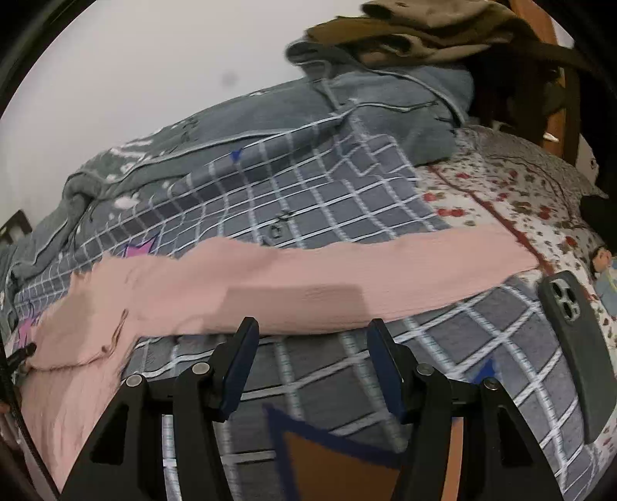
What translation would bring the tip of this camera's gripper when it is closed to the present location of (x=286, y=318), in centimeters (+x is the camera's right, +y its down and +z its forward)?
(-1.9, 0.1, 2.8)

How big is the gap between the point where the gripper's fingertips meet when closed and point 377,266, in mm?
83

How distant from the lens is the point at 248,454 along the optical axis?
0.296ft

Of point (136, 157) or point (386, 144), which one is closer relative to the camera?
point (386, 144)

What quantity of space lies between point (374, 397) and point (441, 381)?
0.05 metres

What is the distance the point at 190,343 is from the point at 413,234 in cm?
21.3

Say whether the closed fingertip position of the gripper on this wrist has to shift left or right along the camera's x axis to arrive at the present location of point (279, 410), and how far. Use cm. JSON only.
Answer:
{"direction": "left", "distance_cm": 1.9}

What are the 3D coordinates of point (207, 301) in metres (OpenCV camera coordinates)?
(-0.087, 0.032, 0.180)

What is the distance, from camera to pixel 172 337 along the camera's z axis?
0.17 m

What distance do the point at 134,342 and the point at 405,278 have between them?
0.25m

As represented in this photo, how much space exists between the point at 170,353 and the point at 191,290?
0.196 feet

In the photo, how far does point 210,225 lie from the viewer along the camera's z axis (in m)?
0.31

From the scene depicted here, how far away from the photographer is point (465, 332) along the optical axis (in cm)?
12.0

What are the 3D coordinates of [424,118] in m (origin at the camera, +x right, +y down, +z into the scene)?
(0.186, -0.241, 0.313)

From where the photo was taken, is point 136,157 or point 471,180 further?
point 136,157

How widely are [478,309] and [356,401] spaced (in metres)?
0.10

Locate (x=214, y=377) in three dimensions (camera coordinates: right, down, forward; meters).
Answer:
(-0.034, 0.040, 0.071)

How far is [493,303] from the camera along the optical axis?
5.10 inches

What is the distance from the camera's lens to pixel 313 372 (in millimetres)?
128

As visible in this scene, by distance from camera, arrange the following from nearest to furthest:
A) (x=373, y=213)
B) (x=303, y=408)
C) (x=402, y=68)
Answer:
(x=303, y=408) → (x=373, y=213) → (x=402, y=68)

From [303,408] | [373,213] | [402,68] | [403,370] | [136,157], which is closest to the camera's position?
[403,370]

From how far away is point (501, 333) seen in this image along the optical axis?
4.23 inches

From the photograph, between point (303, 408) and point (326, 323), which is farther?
point (326, 323)

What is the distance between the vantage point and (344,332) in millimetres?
147

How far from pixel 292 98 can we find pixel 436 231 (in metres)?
0.35

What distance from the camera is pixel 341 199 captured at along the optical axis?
28.5 centimetres

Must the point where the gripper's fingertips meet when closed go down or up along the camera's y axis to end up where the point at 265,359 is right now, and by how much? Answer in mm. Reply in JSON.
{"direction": "down", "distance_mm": 25}
